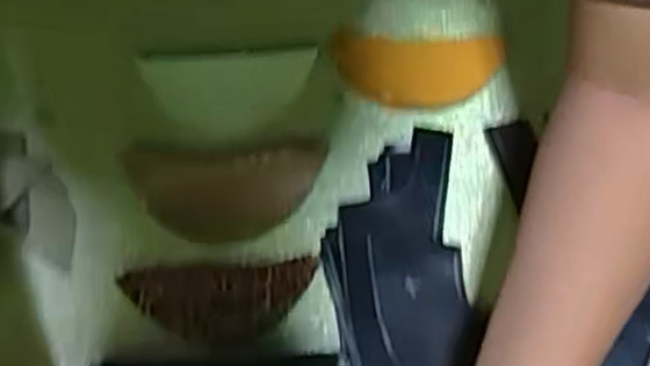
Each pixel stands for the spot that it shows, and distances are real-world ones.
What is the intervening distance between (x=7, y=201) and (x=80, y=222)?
0.153 feet

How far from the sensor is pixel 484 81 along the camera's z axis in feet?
1.866

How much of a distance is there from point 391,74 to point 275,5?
0.294 ft

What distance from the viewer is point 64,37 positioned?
0.555 m

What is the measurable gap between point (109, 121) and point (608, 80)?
0.328m

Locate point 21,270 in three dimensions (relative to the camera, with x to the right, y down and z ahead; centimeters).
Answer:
(-19.1, 5.5, 54.7)

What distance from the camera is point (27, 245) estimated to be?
0.555m

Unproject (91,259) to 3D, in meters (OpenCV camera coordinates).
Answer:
(-0.148, 0.048, 0.550)

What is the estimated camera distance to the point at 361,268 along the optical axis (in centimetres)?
53.1

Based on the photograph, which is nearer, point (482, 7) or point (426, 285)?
point (426, 285)

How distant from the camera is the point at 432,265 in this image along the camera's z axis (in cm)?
53.0

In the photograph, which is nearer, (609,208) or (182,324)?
(609,208)

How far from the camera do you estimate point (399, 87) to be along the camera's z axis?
568mm

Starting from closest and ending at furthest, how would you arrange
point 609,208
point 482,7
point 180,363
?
point 609,208 < point 180,363 < point 482,7

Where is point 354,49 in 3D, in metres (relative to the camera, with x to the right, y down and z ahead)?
(0.020, -0.089, 0.574)

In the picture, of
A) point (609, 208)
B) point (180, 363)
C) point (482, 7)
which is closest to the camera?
point (609, 208)

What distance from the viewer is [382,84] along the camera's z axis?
1.858ft

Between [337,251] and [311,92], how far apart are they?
106 millimetres

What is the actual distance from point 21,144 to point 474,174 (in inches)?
11.64

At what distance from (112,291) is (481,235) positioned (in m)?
0.237

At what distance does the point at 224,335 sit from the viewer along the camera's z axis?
530mm

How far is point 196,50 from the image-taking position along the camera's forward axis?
0.563 m

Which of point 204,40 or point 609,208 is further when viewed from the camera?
point 204,40
